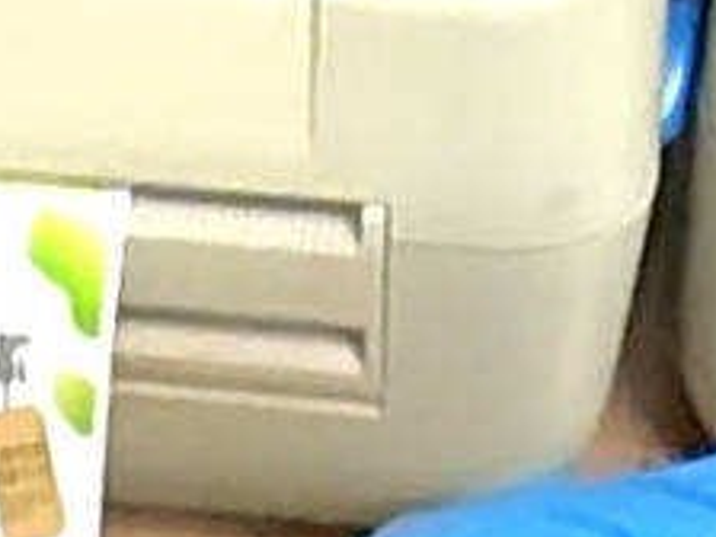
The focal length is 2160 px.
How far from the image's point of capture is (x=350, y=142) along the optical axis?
291mm

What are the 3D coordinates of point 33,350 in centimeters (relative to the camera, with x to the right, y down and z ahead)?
(-4.5, 1.1, 30.1)

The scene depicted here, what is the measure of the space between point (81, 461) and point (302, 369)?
0.039 meters

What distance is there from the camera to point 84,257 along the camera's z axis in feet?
0.989

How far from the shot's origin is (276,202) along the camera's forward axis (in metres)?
0.299

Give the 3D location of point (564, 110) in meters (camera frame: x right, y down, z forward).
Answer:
(0.028, -0.021, 0.289)

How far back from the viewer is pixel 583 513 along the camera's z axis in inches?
10.36

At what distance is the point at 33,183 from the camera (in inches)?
12.00

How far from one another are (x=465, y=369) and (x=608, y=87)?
52mm

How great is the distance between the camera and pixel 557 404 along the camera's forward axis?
0.336m

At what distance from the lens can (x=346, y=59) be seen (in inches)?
11.13

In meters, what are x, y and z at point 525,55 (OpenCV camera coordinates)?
(0.022, -0.028, 0.284)

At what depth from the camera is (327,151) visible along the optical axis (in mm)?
291

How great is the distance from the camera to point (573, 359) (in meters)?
0.331

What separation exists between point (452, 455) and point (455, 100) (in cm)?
7.0

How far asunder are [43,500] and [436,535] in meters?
0.066
